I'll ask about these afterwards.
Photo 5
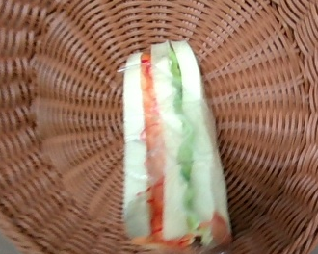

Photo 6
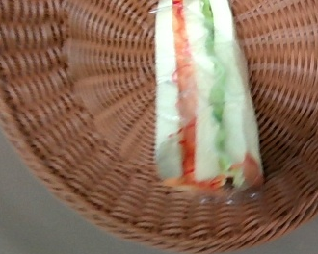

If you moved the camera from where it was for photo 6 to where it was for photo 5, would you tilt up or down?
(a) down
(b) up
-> (b)
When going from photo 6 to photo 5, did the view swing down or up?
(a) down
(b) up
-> (b)
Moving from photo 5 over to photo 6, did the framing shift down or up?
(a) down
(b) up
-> (a)
